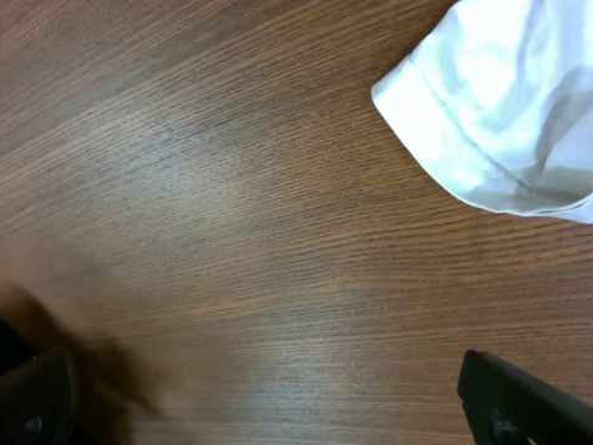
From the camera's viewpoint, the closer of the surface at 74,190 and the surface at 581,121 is the surface at 581,121.
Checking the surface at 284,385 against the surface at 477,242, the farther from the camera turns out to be the surface at 284,385.
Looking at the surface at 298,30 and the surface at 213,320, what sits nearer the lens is the surface at 298,30.
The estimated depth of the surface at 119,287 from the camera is 28.0 cm.
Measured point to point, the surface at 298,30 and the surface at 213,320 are 18.1 cm apart.
